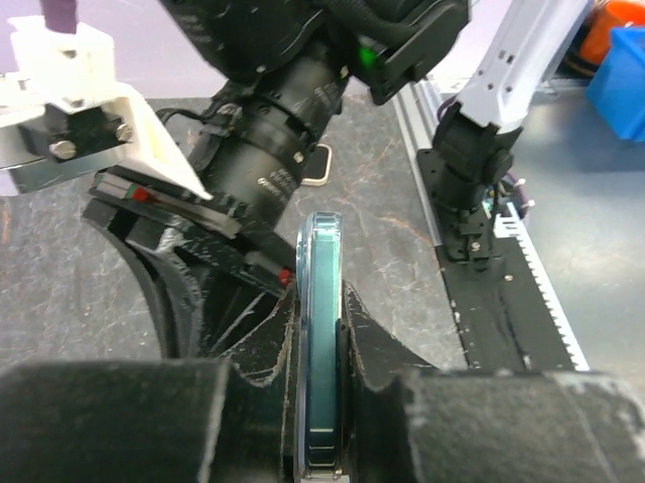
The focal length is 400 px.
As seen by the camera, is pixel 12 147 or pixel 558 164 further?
pixel 558 164

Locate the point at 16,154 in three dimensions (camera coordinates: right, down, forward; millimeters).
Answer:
(-87, -25, 110)

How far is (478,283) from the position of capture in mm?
474

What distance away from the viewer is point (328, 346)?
0.103 metres

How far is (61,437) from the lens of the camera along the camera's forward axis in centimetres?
3.1

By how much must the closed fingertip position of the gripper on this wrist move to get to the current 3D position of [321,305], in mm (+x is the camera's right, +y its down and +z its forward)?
(0, -2, -43)

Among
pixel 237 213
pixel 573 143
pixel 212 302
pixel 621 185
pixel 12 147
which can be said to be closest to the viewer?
pixel 12 147

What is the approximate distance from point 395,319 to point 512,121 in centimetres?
24.3

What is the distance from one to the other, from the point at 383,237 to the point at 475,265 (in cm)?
11.8

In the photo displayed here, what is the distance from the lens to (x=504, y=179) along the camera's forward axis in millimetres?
574

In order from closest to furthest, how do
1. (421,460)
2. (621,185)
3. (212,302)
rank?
(421,460)
(212,302)
(621,185)

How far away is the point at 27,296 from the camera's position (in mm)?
442

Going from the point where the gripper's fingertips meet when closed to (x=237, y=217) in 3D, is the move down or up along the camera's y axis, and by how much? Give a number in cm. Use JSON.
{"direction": "up", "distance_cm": 2.9}

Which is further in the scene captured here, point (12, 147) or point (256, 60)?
point (256, 60)

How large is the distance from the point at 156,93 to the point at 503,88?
1.870ft

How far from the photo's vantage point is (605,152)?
62.4 centimetres

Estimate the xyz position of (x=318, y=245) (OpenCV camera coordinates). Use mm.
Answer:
(-3, 1, 111)

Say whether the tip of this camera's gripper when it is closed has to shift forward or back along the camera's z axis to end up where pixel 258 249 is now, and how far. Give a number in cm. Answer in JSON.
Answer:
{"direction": "forward", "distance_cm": 3.9}

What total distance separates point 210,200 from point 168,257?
0.089 ft

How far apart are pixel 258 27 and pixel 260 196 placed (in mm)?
71

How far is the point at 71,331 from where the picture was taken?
1.380ft

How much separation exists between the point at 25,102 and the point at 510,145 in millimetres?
438

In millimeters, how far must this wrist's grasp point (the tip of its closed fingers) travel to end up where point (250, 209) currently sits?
49

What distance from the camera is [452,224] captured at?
514 mm

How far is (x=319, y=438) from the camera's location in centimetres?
9.6

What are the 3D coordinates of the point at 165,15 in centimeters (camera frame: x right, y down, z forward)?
(-24.9, -34.8, 59.7)

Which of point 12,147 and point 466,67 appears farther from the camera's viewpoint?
point 466,67
